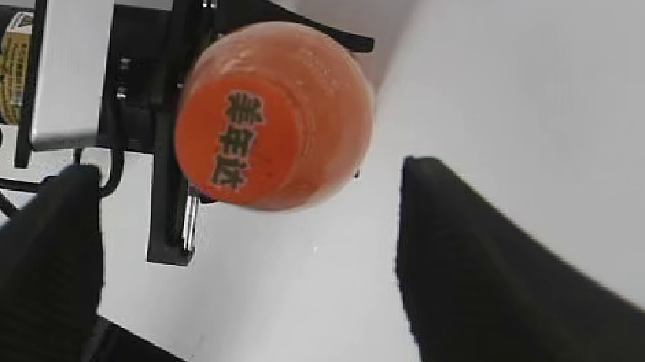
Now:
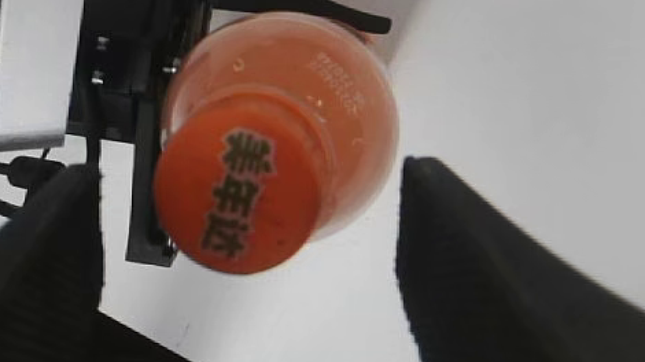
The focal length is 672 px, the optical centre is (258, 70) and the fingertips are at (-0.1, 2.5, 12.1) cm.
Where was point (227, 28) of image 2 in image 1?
[228, 35]
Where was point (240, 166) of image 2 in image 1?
[239, 118]
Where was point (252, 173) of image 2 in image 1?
[247, 123]
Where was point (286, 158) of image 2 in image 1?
[272, 111]
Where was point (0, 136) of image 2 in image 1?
[44, 134]
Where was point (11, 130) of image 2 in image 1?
[53, 130]
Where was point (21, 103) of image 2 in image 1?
[60, 107]
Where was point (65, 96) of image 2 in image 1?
[98, 98]
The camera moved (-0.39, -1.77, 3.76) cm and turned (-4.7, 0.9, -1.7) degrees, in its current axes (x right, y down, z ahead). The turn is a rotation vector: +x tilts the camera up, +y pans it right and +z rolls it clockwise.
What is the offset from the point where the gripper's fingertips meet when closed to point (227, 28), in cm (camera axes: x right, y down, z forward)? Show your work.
Match in image 1: (228, 35)
Lens distortion: small
Without the rotation = (228, 35) rotated by (4.7, -0.9, 1.7) degrees = (219, -22)
Disparity in y = -22 - 28 = -50 px
Pixels from centre = -22 - 70 = -92 px
Depth = (focal length · move down - pixels from centre · move ahead) / disparity = (672 · (-1.77) - (-92) · 3.76) / (-50) = (-1189.44 - (-345.92)) / (-50) = -843.52 / (-50) = 16.9 cm
Right of the camera = (x - centre x) · depth / focal length = (227 - 258) · 16.9 / 672 = -0.8 cm
Down from the camera = (y - centre y) · depth / focal length = (28 - 70) · 16.9 / 672 = -1.1 cm
From the fingertips = (right, down, depth) - fingertips = (-0.8, -1.1, 16.9) - (-0.1, 2.5, 12.1) = (-0.7, -3.6, 4.8) cm
Would the fingertips close on that exact spot? no
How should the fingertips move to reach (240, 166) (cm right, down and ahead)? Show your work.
Match in image 1: (239, 118)
Lens distortion: small
Without the rotation = (239, 118) rotated by (4.7, -0.9, 1.7) degrees = (228, 62)
Disparity in y = 62 - 166 = -104 px
Pixels from centre = 62 - 70 = -8 px
Depth = (focal length · move down - pixels from centre · move ahead) / disparity = (672 · (-1.77) - (-8) · 3.76) / (-104) = (-1189.44 - (-30.08)) / (-104) = -1159.36 / (-104) = 11.1 cm
Right of the camera = (x - centre x) · depth / focal length = (240 - 258) · 11.1 / 672 = -0.3 cm
Down from the camera = (y - centre y) · depth / focal length = (166 - 70) · 11.1 / 672 = 1.6 cm
From the fingertips = (right, down, depth) - fingertips = (-0.3, 1.6, 11.1) - (-0.1, 2.5, 12.1) = (-0.2, -0.9, -1.0) cm
Would the fingertips close on that exact spot? maybe
